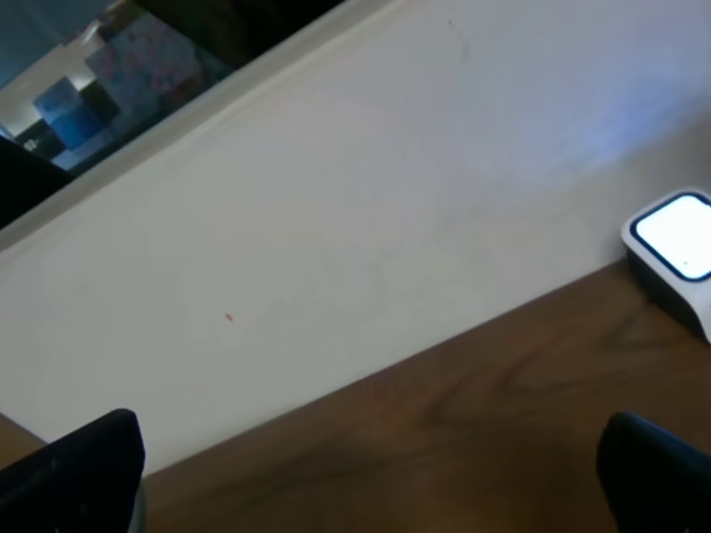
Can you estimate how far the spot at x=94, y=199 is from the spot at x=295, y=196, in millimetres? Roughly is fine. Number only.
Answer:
201
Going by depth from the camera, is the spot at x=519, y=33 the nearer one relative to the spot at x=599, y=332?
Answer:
yes
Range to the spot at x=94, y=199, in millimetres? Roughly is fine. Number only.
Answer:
483
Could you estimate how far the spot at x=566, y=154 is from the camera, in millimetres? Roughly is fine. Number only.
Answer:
474
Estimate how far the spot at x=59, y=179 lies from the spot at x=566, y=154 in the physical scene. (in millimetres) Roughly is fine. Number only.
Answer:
527
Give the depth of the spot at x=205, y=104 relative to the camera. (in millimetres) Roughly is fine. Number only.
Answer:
465
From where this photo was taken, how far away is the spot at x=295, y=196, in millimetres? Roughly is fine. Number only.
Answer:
486
